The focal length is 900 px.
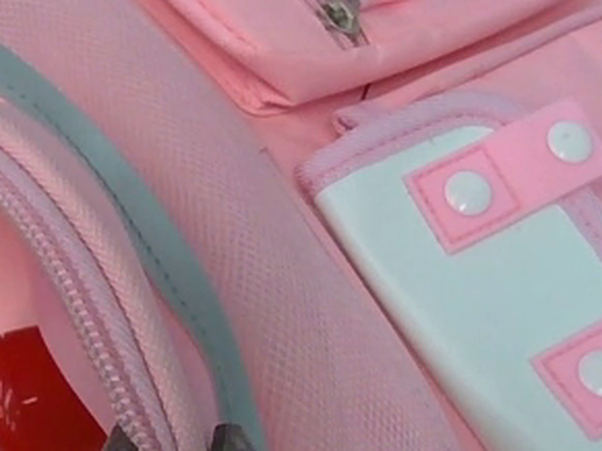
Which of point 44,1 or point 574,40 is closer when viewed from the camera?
point 44,1

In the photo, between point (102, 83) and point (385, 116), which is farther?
point (385, 116)

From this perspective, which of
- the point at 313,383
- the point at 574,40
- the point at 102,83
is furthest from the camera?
the point at 574,40

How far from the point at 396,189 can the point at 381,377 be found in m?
0.059

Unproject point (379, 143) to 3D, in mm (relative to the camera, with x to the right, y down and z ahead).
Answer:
(21, -22, 249)

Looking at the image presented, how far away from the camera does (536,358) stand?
0.762 feet

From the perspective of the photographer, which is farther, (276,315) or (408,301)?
(408,301)

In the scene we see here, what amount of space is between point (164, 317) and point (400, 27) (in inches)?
6.61

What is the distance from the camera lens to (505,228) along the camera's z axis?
0.812 feet

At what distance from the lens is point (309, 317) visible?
20.5cm

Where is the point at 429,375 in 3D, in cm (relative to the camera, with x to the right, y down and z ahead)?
(3.2, 3.8, 22.9)

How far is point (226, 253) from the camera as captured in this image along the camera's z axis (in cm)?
20.1

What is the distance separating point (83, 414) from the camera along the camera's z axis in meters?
0.190

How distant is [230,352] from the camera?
7.28 inches

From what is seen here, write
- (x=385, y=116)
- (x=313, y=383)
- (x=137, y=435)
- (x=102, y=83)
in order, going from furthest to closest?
1. (x=385, y=116)
2. (x=102, y=83)
3. (x=313, y=383)
4. (x=137, y=435)

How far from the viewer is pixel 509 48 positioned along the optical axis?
0.950 ft

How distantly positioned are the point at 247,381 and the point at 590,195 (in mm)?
121

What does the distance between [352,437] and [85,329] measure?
0.092 metres

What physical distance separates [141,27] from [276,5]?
1.62 inches

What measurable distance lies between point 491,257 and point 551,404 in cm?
4.2

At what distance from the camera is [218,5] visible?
265 millimetres

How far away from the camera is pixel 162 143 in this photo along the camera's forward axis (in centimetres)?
21.4

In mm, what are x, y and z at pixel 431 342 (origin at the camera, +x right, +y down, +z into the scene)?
(33, 30, 230)
